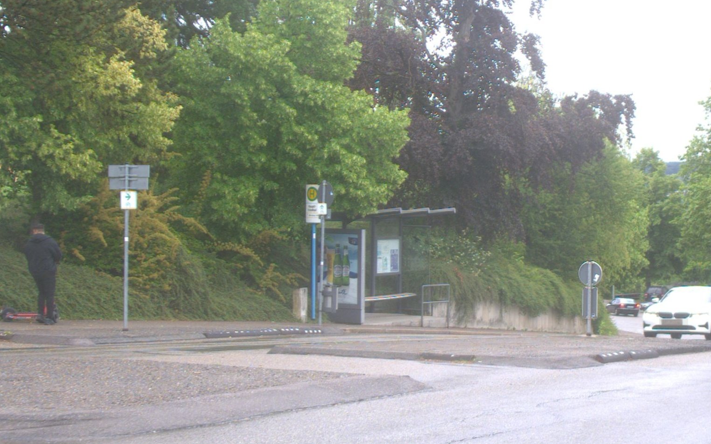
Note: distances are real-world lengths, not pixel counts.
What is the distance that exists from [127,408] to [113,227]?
2084 cm

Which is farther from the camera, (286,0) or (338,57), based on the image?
(286,0)

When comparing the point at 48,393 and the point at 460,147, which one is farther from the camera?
the point at 460,147

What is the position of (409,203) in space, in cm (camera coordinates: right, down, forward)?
(154, -52, 4558)

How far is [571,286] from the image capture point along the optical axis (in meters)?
53.2

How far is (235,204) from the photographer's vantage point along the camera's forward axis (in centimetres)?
3704

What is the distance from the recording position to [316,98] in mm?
37833

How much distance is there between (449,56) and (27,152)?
19918 mm

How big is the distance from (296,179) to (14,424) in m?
27.6

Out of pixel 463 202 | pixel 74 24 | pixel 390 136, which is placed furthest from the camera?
pixel 463 202

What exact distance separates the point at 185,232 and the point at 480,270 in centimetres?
1490

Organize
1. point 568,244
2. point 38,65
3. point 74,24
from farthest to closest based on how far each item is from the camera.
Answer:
point 568,244 > point 38,65 > point 74,24

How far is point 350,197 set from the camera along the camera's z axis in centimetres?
3763

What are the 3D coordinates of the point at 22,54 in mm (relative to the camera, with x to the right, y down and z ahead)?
(-6637, -3313, 31884)

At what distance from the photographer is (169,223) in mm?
33391

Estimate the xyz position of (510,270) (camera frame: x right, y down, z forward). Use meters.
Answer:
(4.68, 1.44, 48.22)

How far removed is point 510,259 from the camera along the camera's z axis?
4884 cm

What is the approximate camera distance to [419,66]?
46171 millimetres

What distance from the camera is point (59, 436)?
11.2 m

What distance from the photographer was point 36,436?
1124 centimetres

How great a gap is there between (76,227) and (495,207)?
17.7m

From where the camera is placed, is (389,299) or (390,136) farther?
(389,299)

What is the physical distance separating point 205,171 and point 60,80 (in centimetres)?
873
